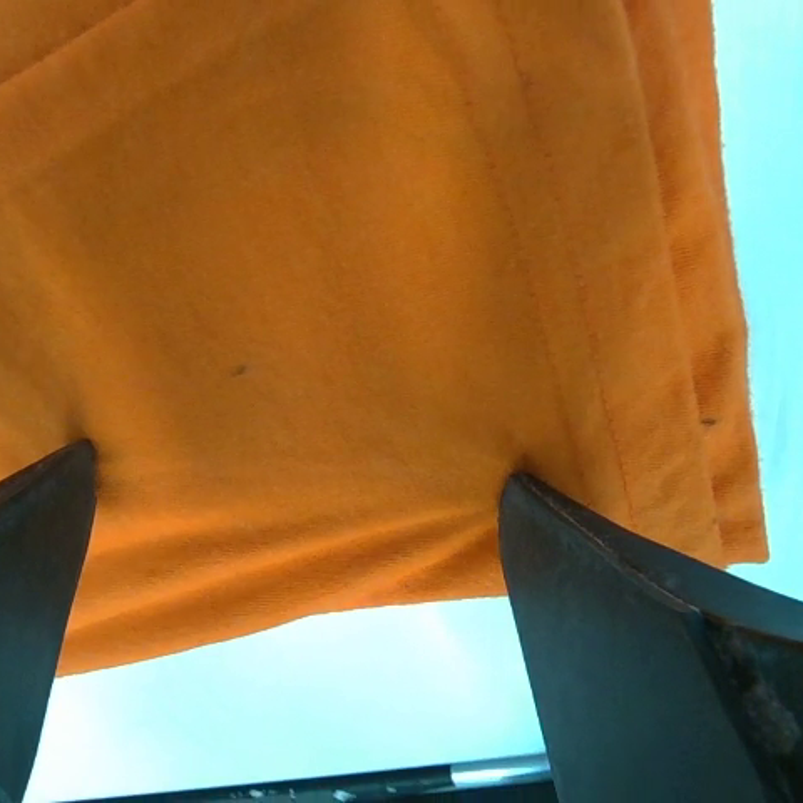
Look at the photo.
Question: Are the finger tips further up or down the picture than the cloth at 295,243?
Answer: Down

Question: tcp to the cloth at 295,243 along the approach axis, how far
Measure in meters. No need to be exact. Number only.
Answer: 0.01

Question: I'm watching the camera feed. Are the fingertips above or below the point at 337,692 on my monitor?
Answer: Above

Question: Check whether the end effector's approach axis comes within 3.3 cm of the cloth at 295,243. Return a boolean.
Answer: False

